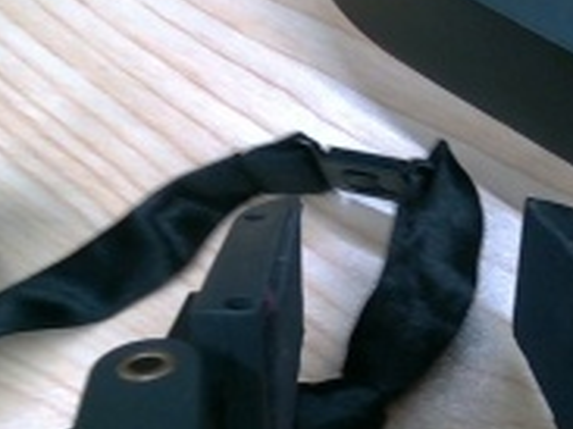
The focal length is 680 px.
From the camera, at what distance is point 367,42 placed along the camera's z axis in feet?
0.487

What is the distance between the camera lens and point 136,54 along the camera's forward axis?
15.9cm

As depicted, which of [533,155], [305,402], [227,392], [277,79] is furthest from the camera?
[277,79]

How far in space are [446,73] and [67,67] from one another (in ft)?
0.281

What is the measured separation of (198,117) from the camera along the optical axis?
14.7cm

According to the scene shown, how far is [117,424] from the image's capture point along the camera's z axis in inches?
2.43

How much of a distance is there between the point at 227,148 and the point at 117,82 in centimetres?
3.3

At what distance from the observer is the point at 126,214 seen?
0.138 m

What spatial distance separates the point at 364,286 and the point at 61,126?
76mm

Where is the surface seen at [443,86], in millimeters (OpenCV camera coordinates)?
(32, -26, 138)

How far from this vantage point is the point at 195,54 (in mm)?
156

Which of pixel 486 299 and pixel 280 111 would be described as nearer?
pixel 486 299

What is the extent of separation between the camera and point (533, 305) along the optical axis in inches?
3.64

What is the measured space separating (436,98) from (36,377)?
93 mm

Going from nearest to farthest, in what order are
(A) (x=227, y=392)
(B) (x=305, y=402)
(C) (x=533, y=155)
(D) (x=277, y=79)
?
(A) (x=227, y=392) → (B) (x=305, y=402) → (C) (x=533, y=155) → (D) (x=277, y=79)

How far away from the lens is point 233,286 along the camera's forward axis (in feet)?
0.254

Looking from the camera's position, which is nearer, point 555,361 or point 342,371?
point 555,361

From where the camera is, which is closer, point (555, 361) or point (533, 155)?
point (555, 361)

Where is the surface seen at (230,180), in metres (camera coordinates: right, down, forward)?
(-0.010, -0.006, 0.127)

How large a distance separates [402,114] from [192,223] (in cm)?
4.8

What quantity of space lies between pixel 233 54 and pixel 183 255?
0.168ft

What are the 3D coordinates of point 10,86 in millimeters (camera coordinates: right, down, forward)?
(-62, -29, 161)

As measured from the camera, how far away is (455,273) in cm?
11.8
